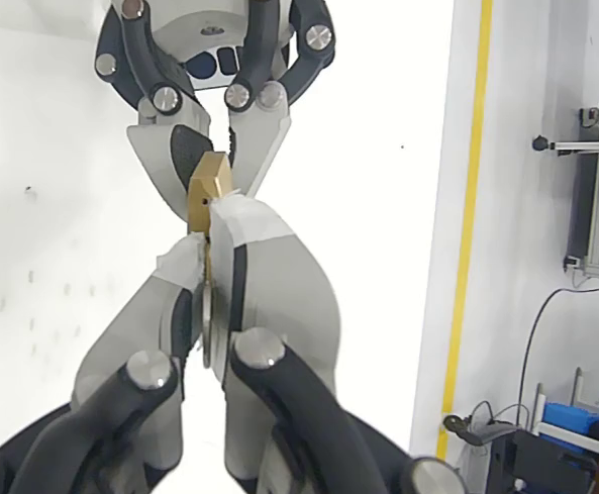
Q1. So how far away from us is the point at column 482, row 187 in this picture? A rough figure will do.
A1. Maybe 236 centimeters.

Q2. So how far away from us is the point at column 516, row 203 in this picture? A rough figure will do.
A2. Maybe 264 centimeters.

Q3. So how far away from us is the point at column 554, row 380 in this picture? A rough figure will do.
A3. Maybe 330 centimeters.

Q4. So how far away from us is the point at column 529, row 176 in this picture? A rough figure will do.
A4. Maybe 273 centimeters.

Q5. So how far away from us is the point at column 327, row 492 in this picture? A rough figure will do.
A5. Maybe 7 centimeters.

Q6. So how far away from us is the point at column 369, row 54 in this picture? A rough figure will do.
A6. Maybe 47 centimeters.

